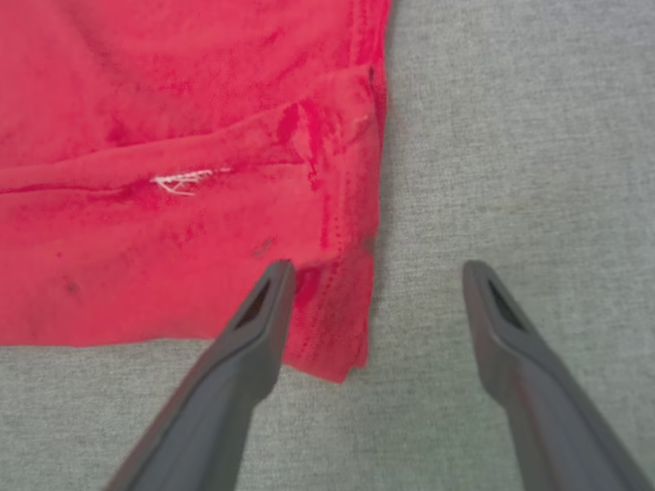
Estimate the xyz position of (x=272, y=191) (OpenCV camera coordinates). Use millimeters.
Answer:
(-19, -20, 156)

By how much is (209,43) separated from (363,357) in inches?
5.23

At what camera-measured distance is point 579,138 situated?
139 millimetres

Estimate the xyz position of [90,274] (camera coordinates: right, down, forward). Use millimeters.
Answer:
(-86, 11, 164)

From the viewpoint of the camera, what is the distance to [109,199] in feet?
0.55

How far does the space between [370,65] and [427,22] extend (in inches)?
1.21

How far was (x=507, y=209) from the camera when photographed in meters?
0.14

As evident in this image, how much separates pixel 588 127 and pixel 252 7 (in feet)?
0.44

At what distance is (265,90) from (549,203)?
111 millimetres

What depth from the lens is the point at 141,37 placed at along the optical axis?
0.18m

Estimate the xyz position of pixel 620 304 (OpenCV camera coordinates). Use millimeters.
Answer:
(96, 20, 129)

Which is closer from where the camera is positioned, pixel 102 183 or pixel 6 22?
pixel 102 183

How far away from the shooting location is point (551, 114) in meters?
0.14

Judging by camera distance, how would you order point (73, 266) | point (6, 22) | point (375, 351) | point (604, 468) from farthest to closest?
point (6, 22)
point (73, 266)
point (375, 351)
point (604, 468)

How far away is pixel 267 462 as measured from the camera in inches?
5.81

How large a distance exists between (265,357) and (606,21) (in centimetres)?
16.8

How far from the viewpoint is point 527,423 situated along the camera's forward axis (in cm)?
6.7

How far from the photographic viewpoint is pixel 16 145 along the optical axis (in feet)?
0.60

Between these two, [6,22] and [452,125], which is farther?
[6,22]

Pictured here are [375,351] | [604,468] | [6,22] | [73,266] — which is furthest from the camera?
[6,22]

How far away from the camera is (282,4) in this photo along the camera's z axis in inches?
6.57

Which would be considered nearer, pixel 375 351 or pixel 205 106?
pixel 375 351

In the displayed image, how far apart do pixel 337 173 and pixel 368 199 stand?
0.01 metres
